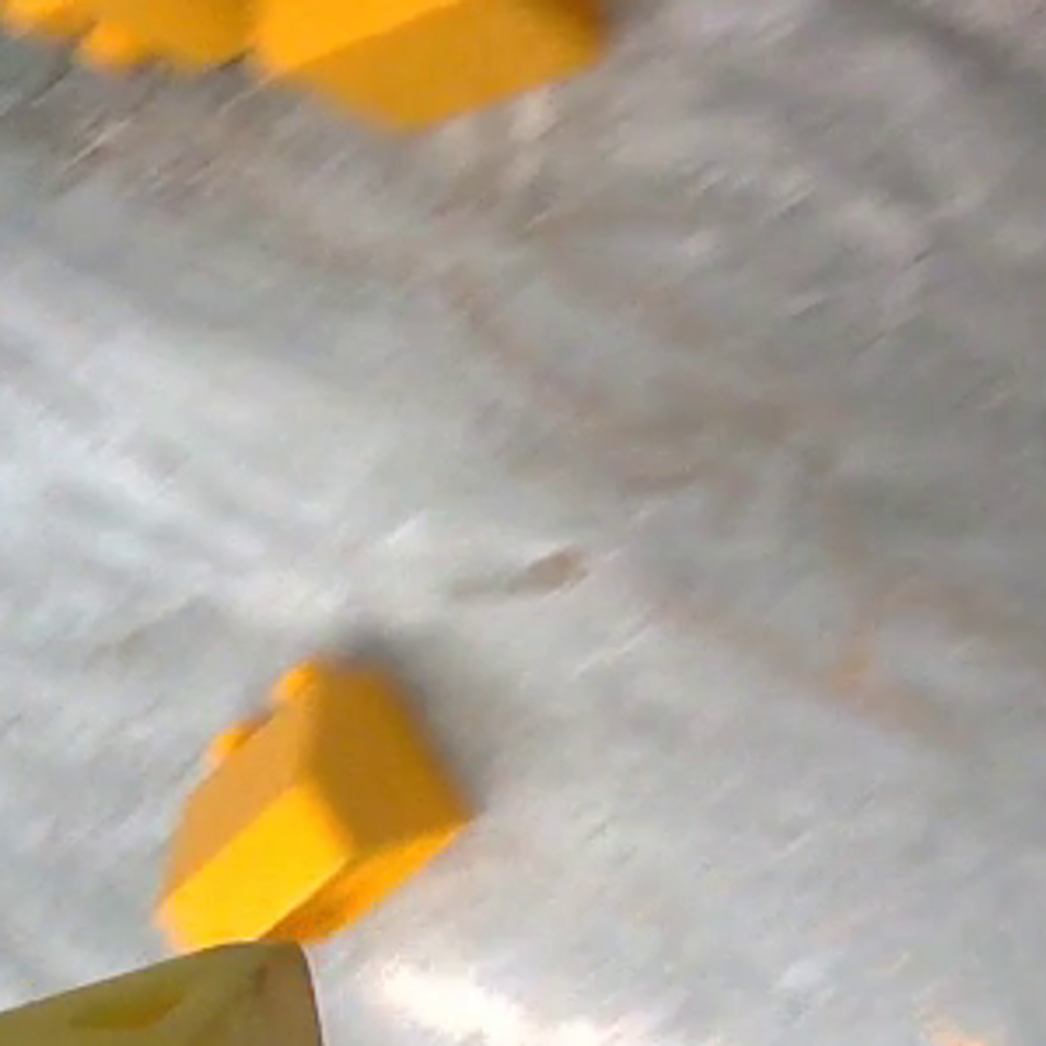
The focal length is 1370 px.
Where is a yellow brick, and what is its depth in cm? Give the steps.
Pixel: (323, 806)
Edge pixels: (166, 925), (416, 722)
Apparent size = sqrt((416 - 166)^2 + (925 - 722)^2) = 322 px
Physical size: about 4.4 cm
Distance from the camera = focal length * physical size / apparent size = 1370 * 4.4 / 322 = 18.7 cm
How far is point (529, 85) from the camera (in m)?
0.211
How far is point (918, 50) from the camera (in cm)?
19.0
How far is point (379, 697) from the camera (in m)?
0.211
